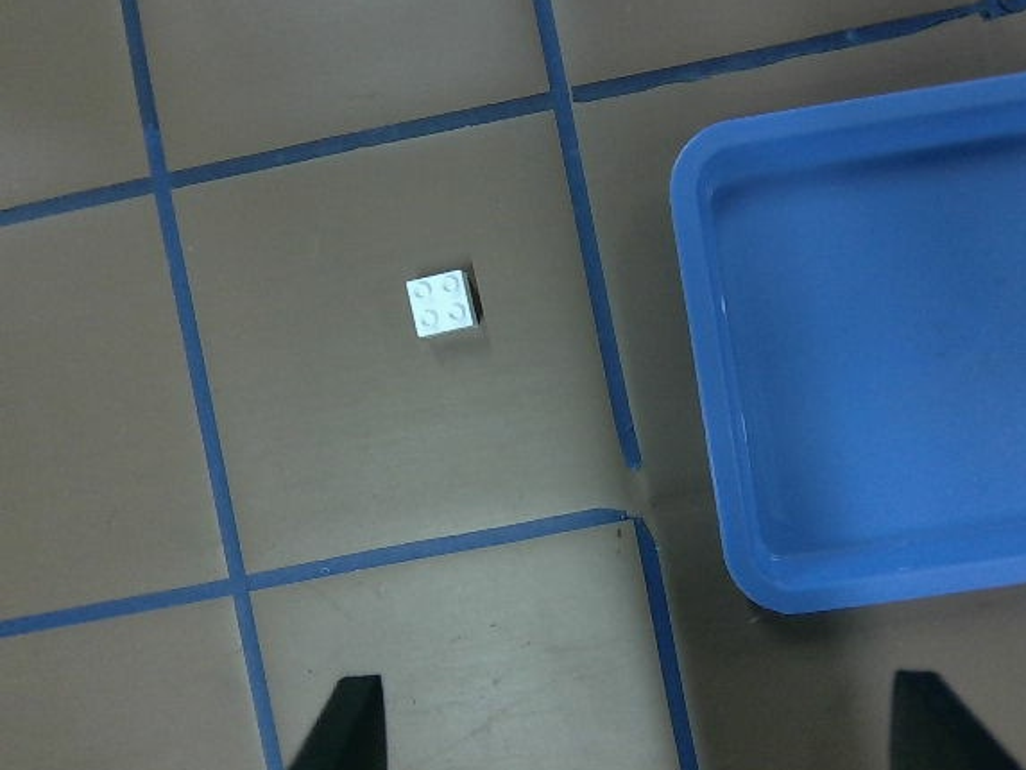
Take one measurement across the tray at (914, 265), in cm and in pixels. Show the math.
Actual size ≈ 26.6 cm
Edge pixels: (903, 93), (972, 588)
Apparent size = √((972 - 903)² + (588 - 93)²) = 500 px
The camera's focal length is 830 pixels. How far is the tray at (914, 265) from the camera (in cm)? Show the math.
Distance = focal length · actual size / apparent size = 830 · 26.6 / 500 = 44.2 cm
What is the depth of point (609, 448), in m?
0.480
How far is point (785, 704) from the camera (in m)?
0.475
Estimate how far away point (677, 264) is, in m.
0.477
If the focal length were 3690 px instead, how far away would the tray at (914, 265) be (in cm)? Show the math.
Distance = focal length · actual size / apparent size = 3690 · 26.6 / 500 = 196.3 cm
